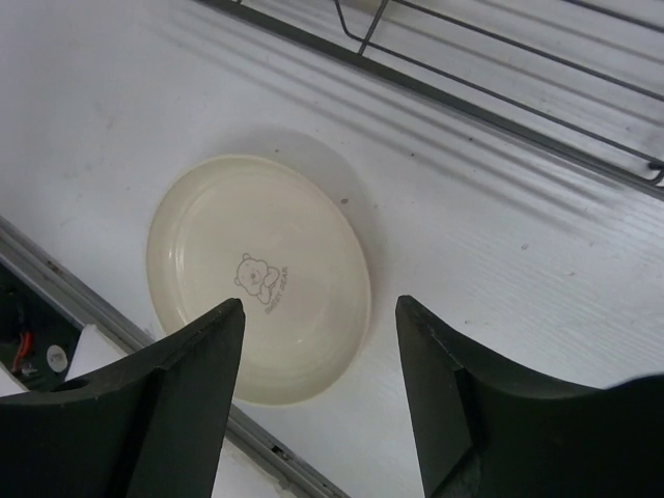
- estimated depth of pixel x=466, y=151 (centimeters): 27.2
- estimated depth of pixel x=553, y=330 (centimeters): 26.2
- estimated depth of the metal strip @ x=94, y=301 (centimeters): 41.4
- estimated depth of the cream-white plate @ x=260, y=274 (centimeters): 32.6
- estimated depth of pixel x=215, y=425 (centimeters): 11.2
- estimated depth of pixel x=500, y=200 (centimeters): 26.7
